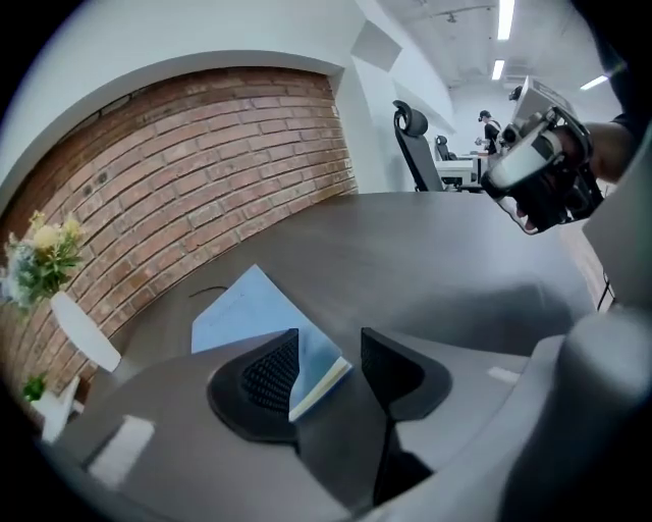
Input: Where along the depth axis is point (413, 210), counting from the camera?
Output: 0.350 meters
Input: Give a pixel on a black office chair, and its distance along the optical axis in m. Write can't see it for anything that's not in the picture.
Output: (413, 144), 0.556 meters
Input: Tell me which of point (280, 190) and the brick wall at (195, 174) is more distant from the lens. Write can't see it for anything that's not in the picture.
Output: point (280, 190)
